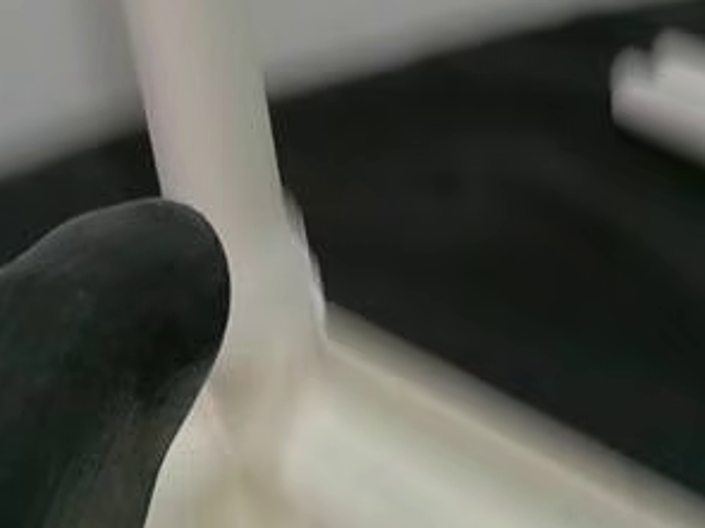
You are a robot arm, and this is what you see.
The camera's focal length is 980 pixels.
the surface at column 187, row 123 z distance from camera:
11.5 inches
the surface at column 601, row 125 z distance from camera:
18.6 inches
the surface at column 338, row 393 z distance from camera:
12.2 inches
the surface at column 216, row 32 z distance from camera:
11.0 inches
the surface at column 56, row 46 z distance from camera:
16.9 inches
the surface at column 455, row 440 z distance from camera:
11.4 inches
